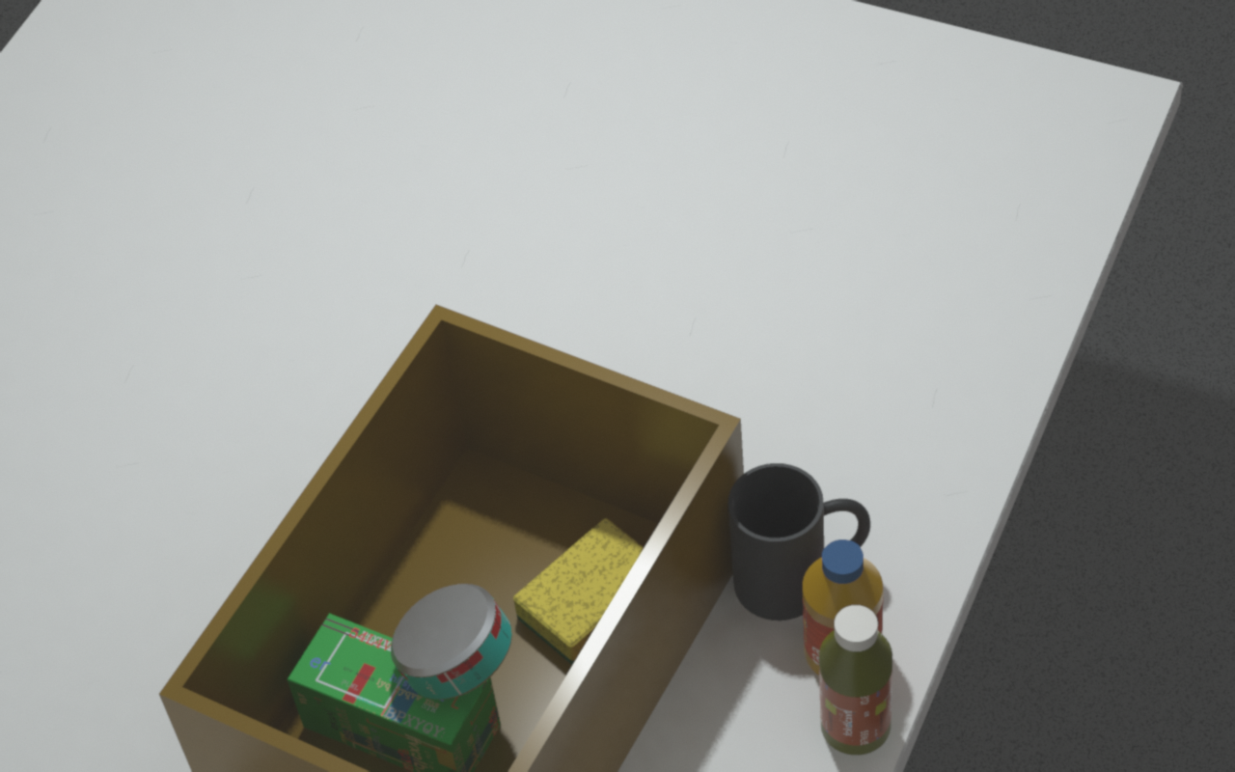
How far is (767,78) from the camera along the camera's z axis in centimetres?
230.3

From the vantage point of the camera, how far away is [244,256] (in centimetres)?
222.0

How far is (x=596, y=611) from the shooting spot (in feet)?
6.343

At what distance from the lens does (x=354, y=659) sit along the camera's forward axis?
187.5 cm

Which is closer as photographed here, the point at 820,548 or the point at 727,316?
the point at 820,548

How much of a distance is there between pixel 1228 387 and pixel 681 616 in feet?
3.766

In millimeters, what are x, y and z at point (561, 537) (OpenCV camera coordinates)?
(-45, 119, 2013)

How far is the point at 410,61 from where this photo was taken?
92.51 inches

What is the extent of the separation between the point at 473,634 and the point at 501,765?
0.448 ft

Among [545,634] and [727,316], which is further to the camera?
[727,316]

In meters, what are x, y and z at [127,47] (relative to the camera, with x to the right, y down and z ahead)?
(-0.459, -0.317, 2.388)

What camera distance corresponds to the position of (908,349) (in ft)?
6.906

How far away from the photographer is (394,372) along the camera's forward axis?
75.29 inches

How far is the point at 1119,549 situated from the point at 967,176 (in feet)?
2.171

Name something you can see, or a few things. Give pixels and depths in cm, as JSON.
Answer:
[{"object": "mug", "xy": [776, 515], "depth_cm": 196.2}, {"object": "box", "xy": [384, 706], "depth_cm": 184.8}]

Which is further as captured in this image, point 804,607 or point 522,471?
point 522,471

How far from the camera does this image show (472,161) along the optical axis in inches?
89.30

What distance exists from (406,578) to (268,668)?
0.165m
